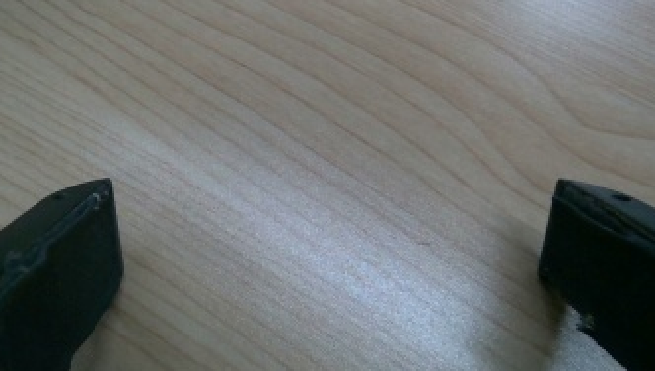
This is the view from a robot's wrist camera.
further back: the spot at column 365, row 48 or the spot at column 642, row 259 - The spot at column 365, row 48.
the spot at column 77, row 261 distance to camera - 66 mm.
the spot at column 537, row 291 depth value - 101 mm.
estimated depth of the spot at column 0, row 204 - 99 mm.
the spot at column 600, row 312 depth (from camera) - 74 mm.
